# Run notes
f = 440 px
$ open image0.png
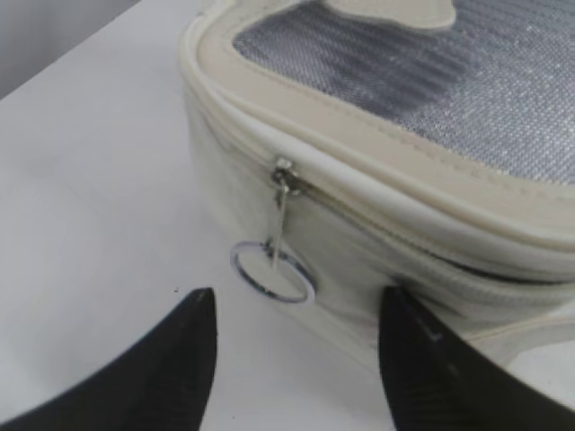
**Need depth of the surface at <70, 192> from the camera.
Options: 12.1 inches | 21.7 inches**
12.1 inches

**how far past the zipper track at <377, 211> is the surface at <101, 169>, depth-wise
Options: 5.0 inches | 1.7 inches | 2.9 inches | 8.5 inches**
8.5 inches

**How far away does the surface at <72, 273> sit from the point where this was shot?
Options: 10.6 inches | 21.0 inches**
10.6 inches

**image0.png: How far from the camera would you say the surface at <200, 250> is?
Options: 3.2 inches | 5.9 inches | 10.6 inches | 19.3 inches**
10.6 inches

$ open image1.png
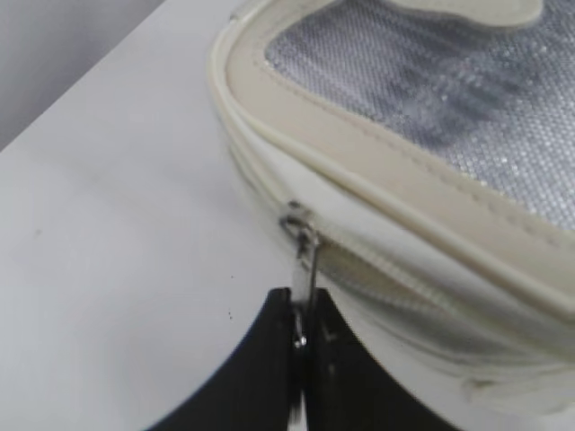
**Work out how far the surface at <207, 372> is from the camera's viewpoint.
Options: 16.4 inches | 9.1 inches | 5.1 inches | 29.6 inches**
9.1 inches

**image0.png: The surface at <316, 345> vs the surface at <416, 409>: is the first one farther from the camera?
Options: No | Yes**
Yes

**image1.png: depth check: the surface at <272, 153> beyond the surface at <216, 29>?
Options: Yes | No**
No

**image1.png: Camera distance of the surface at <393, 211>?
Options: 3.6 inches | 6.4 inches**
3.6 inches

